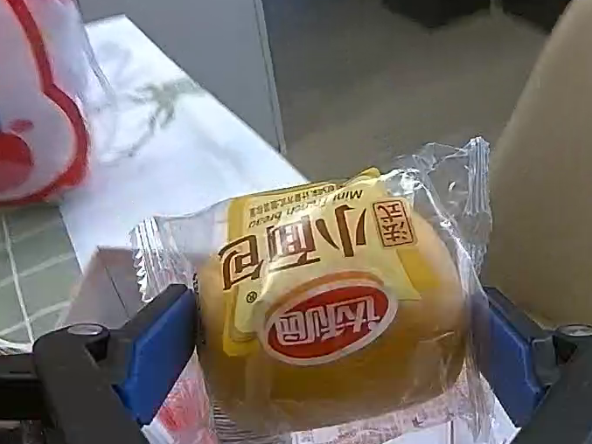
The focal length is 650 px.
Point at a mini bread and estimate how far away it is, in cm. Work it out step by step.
Location: (381, 364)
Edges: (199, 356), (466, 299)
Span in pixels = sqrt((466 - 199)^2 + (356 - 299)^2) = 273 px
Actual span ≈ 5.2 cm
Distance from the camera = focal length * actual span / span in pixels = 650 * 5.2 / 273 = 12.4 cm
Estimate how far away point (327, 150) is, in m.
1.85
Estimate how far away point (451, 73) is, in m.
2.13
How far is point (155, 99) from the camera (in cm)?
59.4
